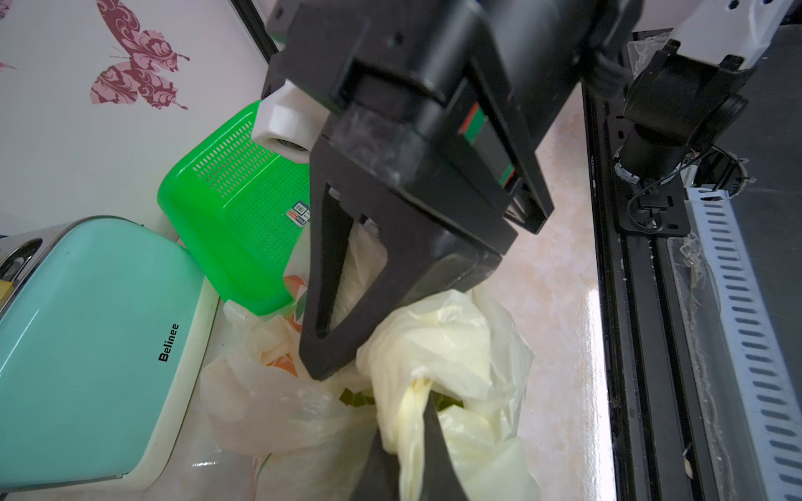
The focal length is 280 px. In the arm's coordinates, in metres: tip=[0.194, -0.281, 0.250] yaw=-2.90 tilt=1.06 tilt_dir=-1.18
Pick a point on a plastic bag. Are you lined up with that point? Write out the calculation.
Plastic bag: at (455, 337)
Spot straight below the gripper: (404, 398)
Offset right in the image ≈ 0.020 m
Offset up in the image ≈ 0.013 m
Image right, in the arm's axes = (cos(yaw), sin(yaw)) = (cos(-2.90), sin(-2.90)) = (-0.971, -0.239)
Image up, in the arm's axes = (-sin(yaw), cos(yaw)) = (0.239, -0.971)
Move = offset right * image right + offset up * image up = 0.020 * (-0.971, -0.239) + 0.013 * (0.239, -0.971) = (-0.016, -0.017) m
Goal = tip + move = (0.194, -0.281) + (-0.016, -0.017) = (0.178, -0.298) m
Distance to move = sqrt((-0.016)^2 + (-0.017)^2) = 0.023 m
Lined up (within 0.02 m)? 0.023 >= 0.02, so no
